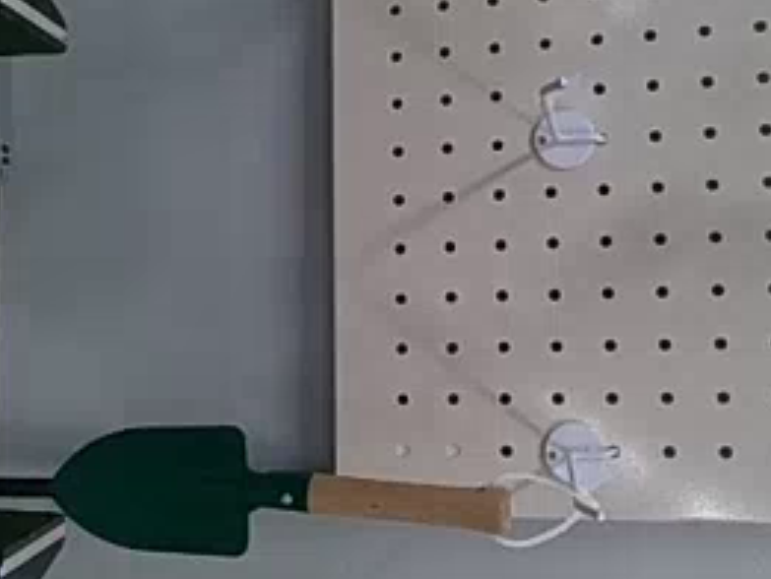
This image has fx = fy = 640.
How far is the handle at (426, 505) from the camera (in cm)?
28.0
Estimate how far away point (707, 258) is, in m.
0.347
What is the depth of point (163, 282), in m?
0.432
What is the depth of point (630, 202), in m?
0.355
